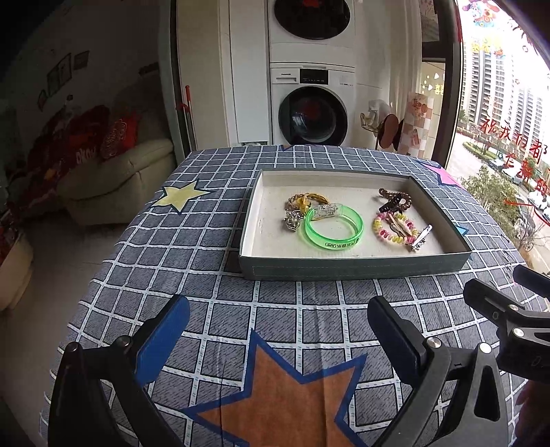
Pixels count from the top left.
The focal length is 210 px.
Is the shallow grey-green tray at 353,266 more in the foreground than the table stand stacked washing machines at 313,113?
=> yes
Depth estimate for the point at 262,67, please. Give it in cm. No need to be exact. Number only.
=> 110
Distance of the shallow grey-green tray at 353,266 relative to the silver clip at 420,237 in cm? No need to be exact. Number only.
=> 13
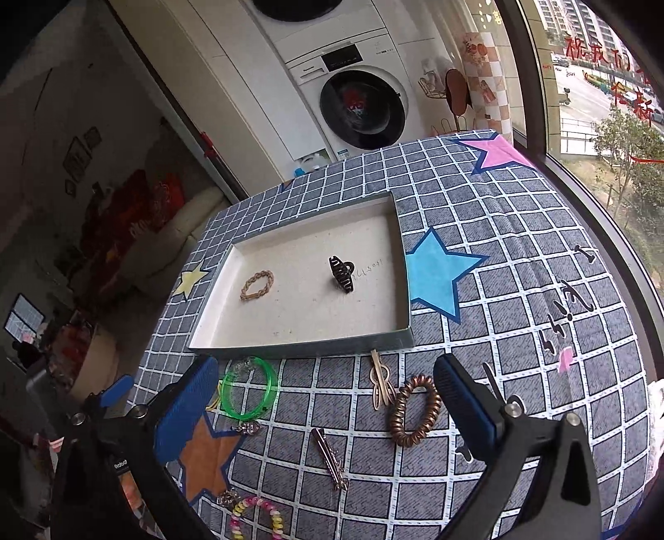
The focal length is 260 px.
Is the silver barrette at 331,458 more in the foreground than the small silver charm at 247,428?
=> yes
Depth estimate for the gold hairpin at 381,384, please. Give it in cm. No need to be exact. Number only.
=> 21
Distance of the point at 366,200 relative to the gold hairpin at 381,384 in cm? No need to be exact. Number only.
=> 24
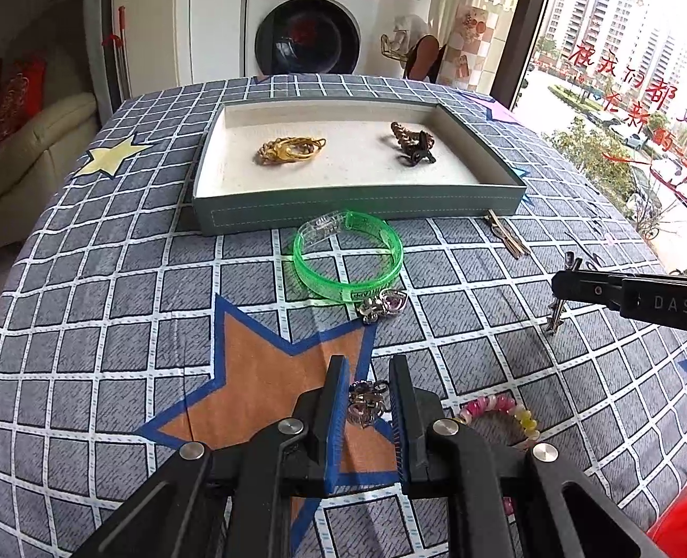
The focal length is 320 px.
Is the point at 494,386 more in the foreground than the small jewelled brooch at 366,401?
=> no
Depth estimate for the heart-gem brooch at 384,304, please. Give it in cm. No need to be exact. Number only.
=> 20
Distance of the small jewelled brooch at 366,401 relative to the gold hairpin at 508,233 in cm? No need to be exact. Number only.
=> 22
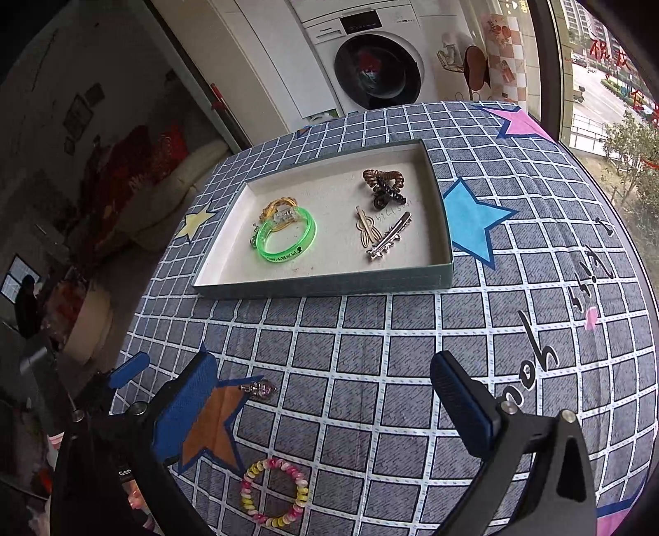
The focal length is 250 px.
Is the shallow teal tray at 330,285 more in the foreground than the gold hairpin at 365,229?
=> yes
Depth estimate for the point at 237,120, please. Give it in cm. No need to be exact. Number only.
=> 105
Distance of the small silver charm at 260,390 relative to the silver clip at 389,243 in cm? No need to be exact. Number only.
=> 19
